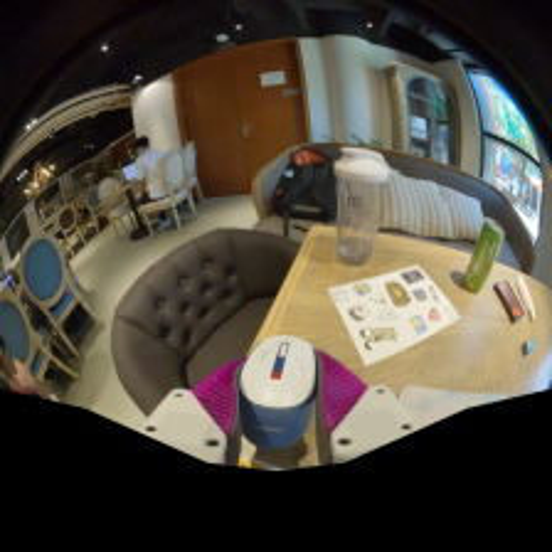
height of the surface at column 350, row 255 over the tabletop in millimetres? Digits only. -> 24
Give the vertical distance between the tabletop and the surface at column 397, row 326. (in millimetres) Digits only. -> 0
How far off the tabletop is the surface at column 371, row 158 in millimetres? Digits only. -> 207
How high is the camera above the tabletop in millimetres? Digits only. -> 267
